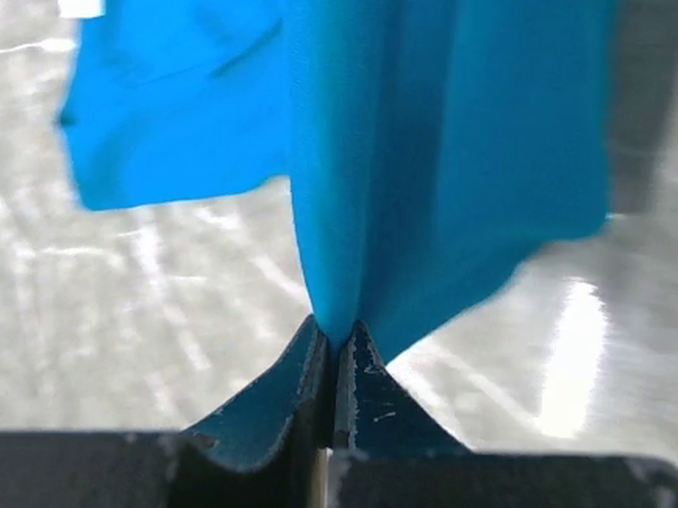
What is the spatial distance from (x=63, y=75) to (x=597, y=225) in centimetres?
32.1

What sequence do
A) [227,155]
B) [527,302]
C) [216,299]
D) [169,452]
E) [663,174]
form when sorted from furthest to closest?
1. [216,299]
2. [227,155]
3. [527,302]
4. [663,174]
5. [169,452]

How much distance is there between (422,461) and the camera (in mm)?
33

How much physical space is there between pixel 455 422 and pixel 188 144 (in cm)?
18.6

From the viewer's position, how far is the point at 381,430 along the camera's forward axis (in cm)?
8.1

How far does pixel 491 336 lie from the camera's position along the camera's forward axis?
23.6cm

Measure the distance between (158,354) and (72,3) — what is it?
0.206 m

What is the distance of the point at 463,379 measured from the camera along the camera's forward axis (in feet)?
0.807

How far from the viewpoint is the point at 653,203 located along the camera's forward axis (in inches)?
7.70

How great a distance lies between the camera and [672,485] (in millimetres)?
32

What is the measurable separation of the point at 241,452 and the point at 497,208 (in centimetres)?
12.5

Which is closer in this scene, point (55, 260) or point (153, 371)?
point (153, 371)

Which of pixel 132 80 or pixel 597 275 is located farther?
pixel 132 80

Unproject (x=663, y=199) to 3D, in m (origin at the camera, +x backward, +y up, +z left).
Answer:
(-0.194, 0.018, -0.106)

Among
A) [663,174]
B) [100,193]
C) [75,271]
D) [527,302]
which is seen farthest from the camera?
[75,271]

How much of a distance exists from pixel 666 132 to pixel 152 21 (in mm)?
246

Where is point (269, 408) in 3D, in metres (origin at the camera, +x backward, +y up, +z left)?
(-0.090, -0.023, 0.010)

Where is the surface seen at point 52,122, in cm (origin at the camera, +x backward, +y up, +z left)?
(-38.8, 8.2, 17.9)

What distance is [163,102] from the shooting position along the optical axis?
1.040 ft

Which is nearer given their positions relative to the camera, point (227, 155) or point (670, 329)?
point (670, 329)

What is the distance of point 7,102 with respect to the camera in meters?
0.416

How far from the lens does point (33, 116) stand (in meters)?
0.400

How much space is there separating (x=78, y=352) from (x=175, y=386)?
0.314 feet
